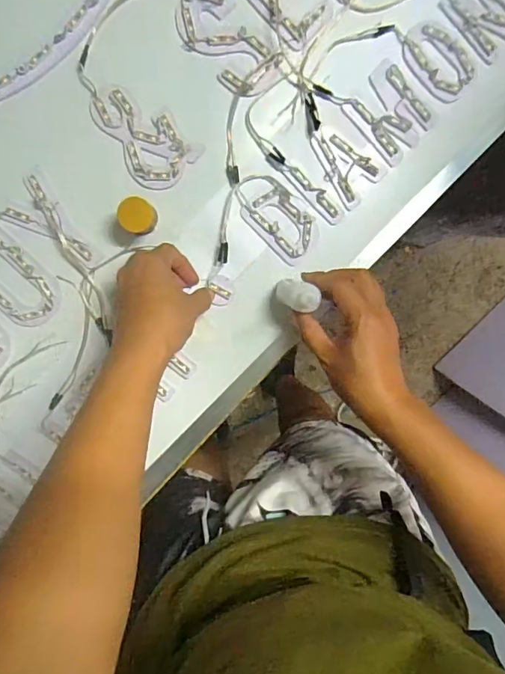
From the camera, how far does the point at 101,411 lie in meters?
0.325

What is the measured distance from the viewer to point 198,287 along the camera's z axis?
495mm

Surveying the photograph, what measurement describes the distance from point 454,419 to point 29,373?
44.43 inches

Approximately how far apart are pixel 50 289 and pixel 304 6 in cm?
38.1

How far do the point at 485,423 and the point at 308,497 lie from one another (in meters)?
0.868

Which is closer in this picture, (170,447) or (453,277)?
(170,447)

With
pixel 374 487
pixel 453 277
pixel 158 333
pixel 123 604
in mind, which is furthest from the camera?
pixel 453 277

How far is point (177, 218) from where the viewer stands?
19.39 inches

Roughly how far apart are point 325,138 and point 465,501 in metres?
0.364

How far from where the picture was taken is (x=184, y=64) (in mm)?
470

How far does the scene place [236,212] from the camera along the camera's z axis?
493 mm

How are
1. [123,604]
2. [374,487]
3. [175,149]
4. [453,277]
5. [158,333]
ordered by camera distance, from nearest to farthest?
1. [123,604]
2. [158,333]
3. [175,149]
4. [374,487]
5. [453,277]

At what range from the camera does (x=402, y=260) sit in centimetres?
127.1

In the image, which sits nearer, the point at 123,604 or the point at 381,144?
the point at 123,604

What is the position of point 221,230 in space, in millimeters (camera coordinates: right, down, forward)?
(-33, -111, 493)

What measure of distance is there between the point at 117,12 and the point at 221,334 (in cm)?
33.1

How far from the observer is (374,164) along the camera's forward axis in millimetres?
497

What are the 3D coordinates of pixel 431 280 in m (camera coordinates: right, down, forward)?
(0.484, -0.154, 1.284)

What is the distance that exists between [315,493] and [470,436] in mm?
872

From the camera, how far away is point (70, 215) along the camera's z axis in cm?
48.2

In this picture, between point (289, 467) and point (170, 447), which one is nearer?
point (170, 447)

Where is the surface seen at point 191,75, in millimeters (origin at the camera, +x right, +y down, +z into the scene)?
(-60, -260, 472)

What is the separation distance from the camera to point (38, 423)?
51.3 centimetres
